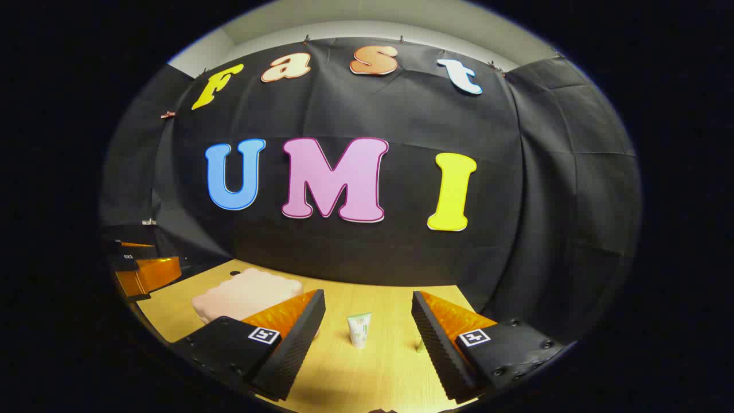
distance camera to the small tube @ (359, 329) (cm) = 31.4
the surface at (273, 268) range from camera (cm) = 68.5
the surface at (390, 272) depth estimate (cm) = 64.2
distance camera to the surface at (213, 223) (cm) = 60.7
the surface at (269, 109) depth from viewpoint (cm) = 52.9
